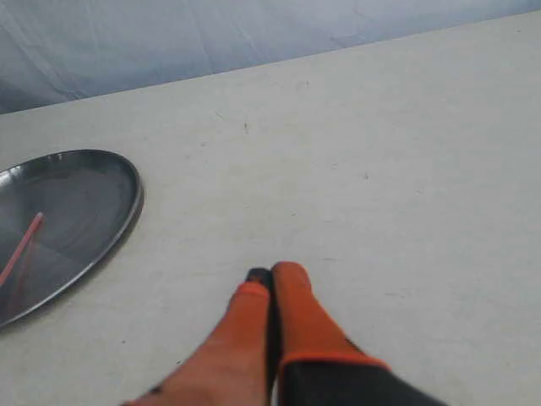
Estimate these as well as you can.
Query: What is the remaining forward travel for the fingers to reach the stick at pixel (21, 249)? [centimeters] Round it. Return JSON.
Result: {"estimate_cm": 26}
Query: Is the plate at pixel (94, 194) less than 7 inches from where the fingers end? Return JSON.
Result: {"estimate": false}
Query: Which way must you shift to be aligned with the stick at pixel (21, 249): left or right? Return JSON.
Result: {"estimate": "left"}
